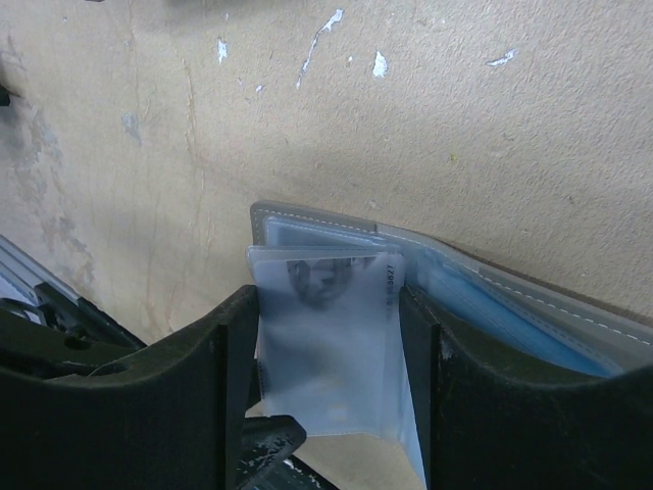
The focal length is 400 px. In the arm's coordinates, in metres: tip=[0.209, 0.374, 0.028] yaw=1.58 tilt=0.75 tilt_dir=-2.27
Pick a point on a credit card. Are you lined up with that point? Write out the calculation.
Credit card: pixel (332, 271)
Going straight down, the gripper lands at: (330, 293)
Error right in the image ≈ 0.002 m
Error up in the image ≈ 0.011 m
Image right, in the arm's axes = (cos(yaw), sin(yaw)) = (cos(1.58), sin(1.58)) = (-0.009, 1.000)
Image up, in the arm's axes = (-sin(yaw), cos(yaw)) = (-1.000, -0.009)
Move = error right · image right + error up · image up = 0.002 · (-0.009, 1.000) + 0.011 · (-1.000, -0.009) = (-0.011, 0.002) m
New position = tip + move = (0.209, 0.374) + (-0.011, 0.002) = (0.198, 0.376) m
Distance to move = √((-0.011)² + 0.002²) = 0.011 m
Lined up (within 0.02 m)? 0.011 < 0.02, so yes
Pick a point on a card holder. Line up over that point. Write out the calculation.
Card holder: pixel (306, 219)
Going straight down, the gripper lands at: (330, 293)
Error right in the image ≈ -0.023 m
Error up in the image ≈ 0.020 m
Image right, in the arm's axes = (cos(yaw), sin(yaw)) = (cos(1.58), sin(1.58)) = (-0.009, 1.000)
Image up, in the arm's axes = (-sin(yaw), cos(yaw)) = (-1.000, -0.009)
Move = error right · image right + error up · image up = -0.023 · (-0.009, 1.000) + 0.020 · (-1.000, -0.009) = (-0.020, -0.023) m
New position = tip + move = (0.209, 0.374) + (-0.020, -0.023) = (0.189, 0.351) m
Distance to move = √((-0.020)² + (-0.023)²) = 0.030 m
Lined up to begin with (within 0.02 m)? 0.030 ≥ 0.02, so no
